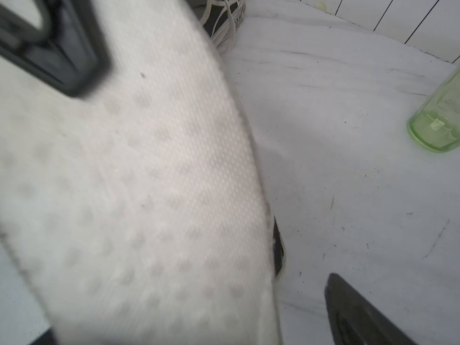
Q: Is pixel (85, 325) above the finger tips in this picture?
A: no
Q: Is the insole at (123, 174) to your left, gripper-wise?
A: yes
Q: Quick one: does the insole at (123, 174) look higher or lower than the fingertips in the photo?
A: higher
